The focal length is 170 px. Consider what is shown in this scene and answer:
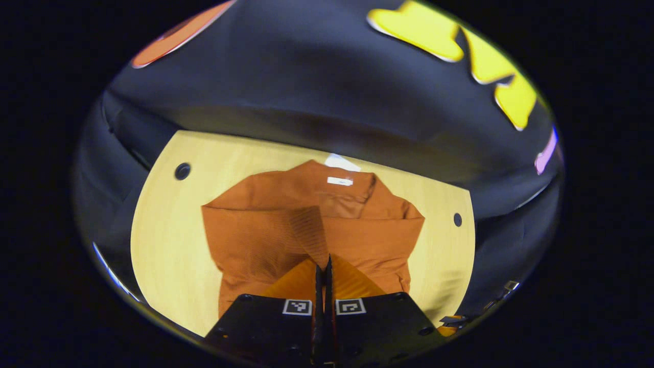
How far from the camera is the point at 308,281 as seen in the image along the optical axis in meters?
0.095

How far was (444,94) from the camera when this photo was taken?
0.116m

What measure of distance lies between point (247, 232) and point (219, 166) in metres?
0.156

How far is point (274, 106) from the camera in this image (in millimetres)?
184

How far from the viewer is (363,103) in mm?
168

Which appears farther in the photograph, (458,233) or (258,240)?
(458,233)

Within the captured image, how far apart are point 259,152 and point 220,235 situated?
0.189 metres

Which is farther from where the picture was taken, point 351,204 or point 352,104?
point 351,204

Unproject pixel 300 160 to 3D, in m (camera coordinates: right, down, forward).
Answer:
(-0.050, -0.059, 0.305)

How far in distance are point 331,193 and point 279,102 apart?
18.1 cm

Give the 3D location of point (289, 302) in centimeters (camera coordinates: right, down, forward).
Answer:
(-1.9, 6.8, 6.3)

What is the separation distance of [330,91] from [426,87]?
0.109 metres

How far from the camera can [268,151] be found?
0.297m

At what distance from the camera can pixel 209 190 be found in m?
0.239

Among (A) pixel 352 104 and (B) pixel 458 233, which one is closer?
(A) pixel 352 104

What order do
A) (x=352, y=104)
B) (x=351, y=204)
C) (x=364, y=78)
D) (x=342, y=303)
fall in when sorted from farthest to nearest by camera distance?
(x=351, y=204), (x=352, y=104), (x=364, y=78), (x=342, y=303)

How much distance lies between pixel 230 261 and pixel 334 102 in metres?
0.286

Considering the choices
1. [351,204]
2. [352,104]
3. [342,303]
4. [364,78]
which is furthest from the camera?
[351,204]

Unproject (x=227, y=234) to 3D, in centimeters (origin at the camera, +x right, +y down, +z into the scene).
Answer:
(-15.1, 8.1, 20.7)

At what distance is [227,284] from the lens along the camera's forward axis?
16.8cm

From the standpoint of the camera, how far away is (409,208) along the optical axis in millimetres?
292

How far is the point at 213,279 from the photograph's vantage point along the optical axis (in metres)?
0.177

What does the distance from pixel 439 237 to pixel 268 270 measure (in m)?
0.389
